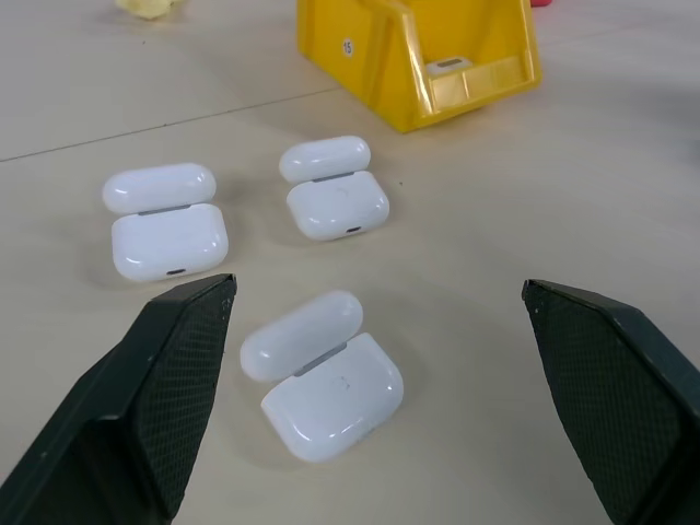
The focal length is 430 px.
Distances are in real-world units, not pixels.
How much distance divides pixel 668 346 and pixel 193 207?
0.650ft

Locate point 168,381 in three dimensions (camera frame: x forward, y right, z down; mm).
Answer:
(65, -28, 18)

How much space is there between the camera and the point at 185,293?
0.083 m

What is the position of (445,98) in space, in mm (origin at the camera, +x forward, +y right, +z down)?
(288, 65, -112)

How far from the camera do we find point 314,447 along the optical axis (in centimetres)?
15.3

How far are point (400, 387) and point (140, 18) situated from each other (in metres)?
0.426

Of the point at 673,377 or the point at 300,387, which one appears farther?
the point at 300,387

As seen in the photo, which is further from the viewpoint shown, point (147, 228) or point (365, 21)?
point (365, 21)

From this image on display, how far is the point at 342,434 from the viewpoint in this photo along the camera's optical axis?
15.6 centimetres

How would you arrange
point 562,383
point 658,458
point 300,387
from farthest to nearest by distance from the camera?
point 300,387, point 562,383, point 658,458

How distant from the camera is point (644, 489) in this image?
0.062m

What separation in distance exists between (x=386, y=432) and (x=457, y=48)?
326 millimetres

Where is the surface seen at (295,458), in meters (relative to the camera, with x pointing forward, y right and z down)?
(0.160, -0.020, 0.073)

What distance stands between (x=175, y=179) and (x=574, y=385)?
0.200m

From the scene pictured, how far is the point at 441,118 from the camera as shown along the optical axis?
292mm

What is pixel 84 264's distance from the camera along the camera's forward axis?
21.0 cm

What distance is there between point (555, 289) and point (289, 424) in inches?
4.21

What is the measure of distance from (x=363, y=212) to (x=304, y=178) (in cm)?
4.2

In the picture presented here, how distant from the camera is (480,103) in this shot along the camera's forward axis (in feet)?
1.017

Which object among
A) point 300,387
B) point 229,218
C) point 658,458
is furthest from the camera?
point 229,218

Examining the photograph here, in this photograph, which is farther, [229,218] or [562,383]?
[229,218]

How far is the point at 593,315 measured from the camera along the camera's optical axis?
7.5cm

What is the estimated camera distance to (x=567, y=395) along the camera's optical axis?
8.2 centimetres
